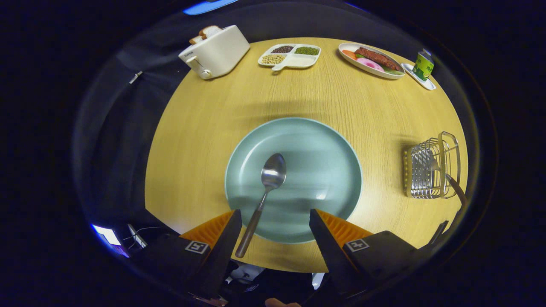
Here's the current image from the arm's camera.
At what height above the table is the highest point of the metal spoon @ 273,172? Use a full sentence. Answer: The top of the metal spoon @ 273,172 is 5.9 centimetres above the table.
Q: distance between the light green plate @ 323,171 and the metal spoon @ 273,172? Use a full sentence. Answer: From the light green plate @ 323,171 to the metal spoon @ 273,172 it is 7.5 centimetres.
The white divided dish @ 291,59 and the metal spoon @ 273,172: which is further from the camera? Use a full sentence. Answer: Between the white divided dish @ 291,59 and the metal spoon @ 273,172, the greater distance from the camera belongs to the white divided dish.
